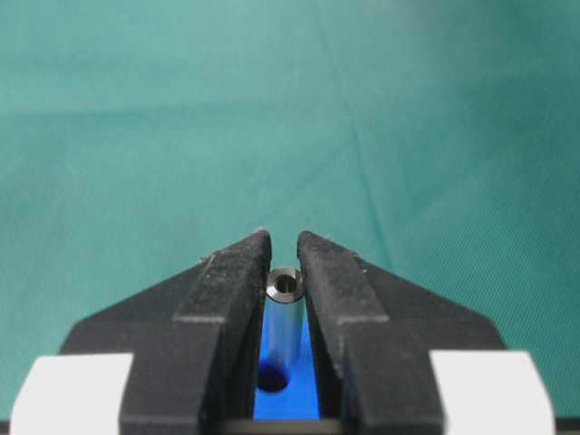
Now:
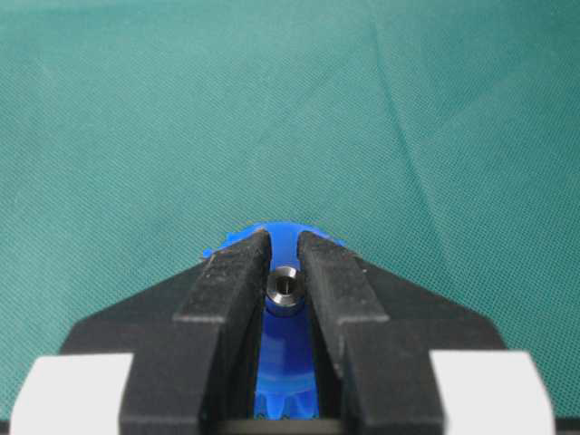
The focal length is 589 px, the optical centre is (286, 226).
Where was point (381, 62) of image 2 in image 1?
[362, 162]
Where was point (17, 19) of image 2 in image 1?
[47, 121]
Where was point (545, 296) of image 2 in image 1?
hidden
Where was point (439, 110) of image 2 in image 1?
[412, 204]
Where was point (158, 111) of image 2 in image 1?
[167, 203]
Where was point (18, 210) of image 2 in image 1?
[44, 291]
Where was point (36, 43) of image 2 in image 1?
[63, 143]
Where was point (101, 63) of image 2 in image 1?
[119, 161]
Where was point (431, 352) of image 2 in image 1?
on the gripper
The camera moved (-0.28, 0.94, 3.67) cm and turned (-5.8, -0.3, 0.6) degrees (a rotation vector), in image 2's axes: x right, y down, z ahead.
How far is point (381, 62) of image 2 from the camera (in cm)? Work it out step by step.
In image 1: (362, 162)
Lens distortion: small
Without the rotation = (362, 162) rotated by (5.8, 0.3, -0.6) degrees = (365, 100)
Disparity in y = 100 − 62 = 38 px
Pixels from centre = 100 − 226 = -126 px
Depth = (focal length × move down − pixels from centre × move ahead) / disparity = (589 × 0.94 − (-126) × 3.67) / 38 = (553.66 − (-462.42)) / 38 = 1016.08 / 38 = 26.7 cm
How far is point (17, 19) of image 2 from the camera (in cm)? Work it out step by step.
In image 1: (47, 121)
Lens distortion: small
Without the rotation = (47, 121) rotated by (5.8, 0.3, -0.6) degrees = (44, 61)
Disparity in y = 61 − 19 = 42 px
Pixels from centre = 61 − 226 = -165 px
Depth = (focal length × move down − pixels from centre × move ahead) / disparity = (589 × 0.94 − (-165) × 3.67) / 42 = (553.66 − (-605.55)) / 42 = 1159.21 / 42 = 27.6 cm
